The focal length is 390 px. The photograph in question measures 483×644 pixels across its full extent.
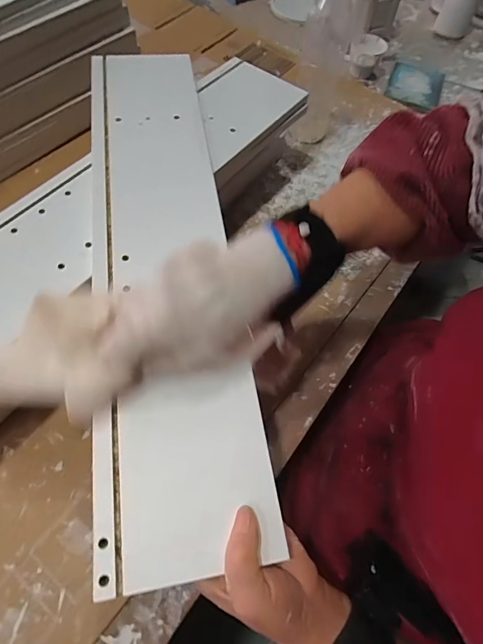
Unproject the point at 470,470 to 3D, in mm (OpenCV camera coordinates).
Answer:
(108, 70, 184)

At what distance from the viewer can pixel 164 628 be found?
1.049 feet

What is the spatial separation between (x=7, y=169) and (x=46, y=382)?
1.325 ft

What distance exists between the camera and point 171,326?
0.253 meters

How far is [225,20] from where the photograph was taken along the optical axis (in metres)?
0.775

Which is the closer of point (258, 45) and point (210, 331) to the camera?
point (210, 331)

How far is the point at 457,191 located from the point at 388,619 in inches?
11.95

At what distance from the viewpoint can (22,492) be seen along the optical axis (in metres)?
0.358

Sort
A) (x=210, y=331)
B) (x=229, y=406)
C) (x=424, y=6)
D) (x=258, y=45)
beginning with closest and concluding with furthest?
1. (x=210, y=331)
2. (x=229, y=406)
3. (x=258, y=45)
4. (x=424, y=6)

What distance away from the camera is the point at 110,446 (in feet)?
0.899

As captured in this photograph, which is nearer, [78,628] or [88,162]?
[78,628]

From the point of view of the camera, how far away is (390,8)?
0.738 m

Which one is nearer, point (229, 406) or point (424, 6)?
point (229, 406)

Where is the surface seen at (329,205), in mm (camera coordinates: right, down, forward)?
(62, -82, 275)

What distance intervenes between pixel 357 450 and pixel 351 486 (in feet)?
0.105

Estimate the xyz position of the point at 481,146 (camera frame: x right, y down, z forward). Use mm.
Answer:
(160, -117, 259)

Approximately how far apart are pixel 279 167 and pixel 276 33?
0.417 metres

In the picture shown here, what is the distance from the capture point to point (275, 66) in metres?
0.739

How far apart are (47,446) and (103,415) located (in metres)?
0.143

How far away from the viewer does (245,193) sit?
55.4 cm

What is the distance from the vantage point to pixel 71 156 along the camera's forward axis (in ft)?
1.850

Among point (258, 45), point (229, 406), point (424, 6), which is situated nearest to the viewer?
point (229, 406)

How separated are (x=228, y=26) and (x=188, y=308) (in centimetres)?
76.6
